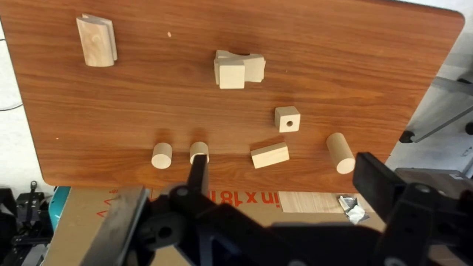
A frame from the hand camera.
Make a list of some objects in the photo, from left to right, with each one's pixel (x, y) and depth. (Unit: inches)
teal plastic object: [57, 204], 17.5 in
cardboard box: [85, 209], 17.3 in
curved wooden block: [97, 48], 12.2 in
wooden cylinder: [161, 158], 16.0 in
wooden cylinder: [199, 147], 16.8 in
wooden cube: [231, 75], 12.6 in
rectangular wooden block: [274, 154], 17.9 in
wooden cube with hole: [287, 119], 15.7 in
wooden cylinder: [342, 156], 16.9 in

